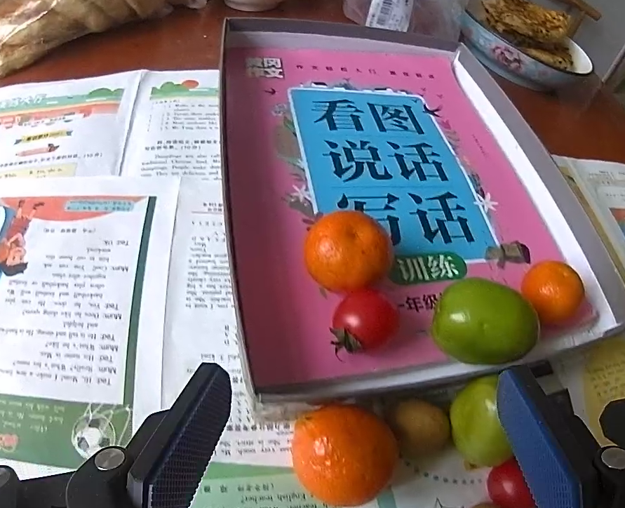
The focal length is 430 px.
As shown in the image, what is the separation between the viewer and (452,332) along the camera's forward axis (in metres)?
0.183

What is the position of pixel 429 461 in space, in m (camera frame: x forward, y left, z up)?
(0.183, -0.053, -0.099)

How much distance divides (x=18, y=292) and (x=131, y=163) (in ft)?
0.360

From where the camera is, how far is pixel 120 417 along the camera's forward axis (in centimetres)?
17.3

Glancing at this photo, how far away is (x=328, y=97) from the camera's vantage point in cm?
31.7

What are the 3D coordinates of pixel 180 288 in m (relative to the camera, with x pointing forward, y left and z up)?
(0.218, 0.069, -0.017)

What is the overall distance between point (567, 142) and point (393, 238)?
266mm

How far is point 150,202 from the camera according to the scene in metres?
0.245

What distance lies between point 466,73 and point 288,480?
1.200 feet

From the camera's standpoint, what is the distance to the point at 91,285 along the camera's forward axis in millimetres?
209

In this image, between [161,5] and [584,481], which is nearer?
[584,481]

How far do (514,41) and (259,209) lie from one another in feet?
1.154

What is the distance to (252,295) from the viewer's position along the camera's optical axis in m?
0.210

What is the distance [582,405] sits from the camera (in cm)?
20.8

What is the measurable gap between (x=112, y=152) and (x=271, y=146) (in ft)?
0.357

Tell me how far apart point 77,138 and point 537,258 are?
1.068 ft

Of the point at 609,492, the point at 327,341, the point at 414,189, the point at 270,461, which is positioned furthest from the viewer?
the point at 414,189

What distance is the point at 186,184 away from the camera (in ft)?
0.845

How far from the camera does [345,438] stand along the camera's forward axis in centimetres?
15.0

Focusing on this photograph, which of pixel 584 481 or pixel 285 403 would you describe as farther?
pixel 285 403

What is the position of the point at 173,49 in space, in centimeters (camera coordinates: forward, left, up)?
(34.7, 13.0, 18.2)

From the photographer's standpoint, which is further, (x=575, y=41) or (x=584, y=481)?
(x=575, y=41)

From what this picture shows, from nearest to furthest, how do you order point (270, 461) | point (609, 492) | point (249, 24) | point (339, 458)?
1. point (609, 492)
2. point (339, 458)
3. point (270, 461)
4. point (249, 24)
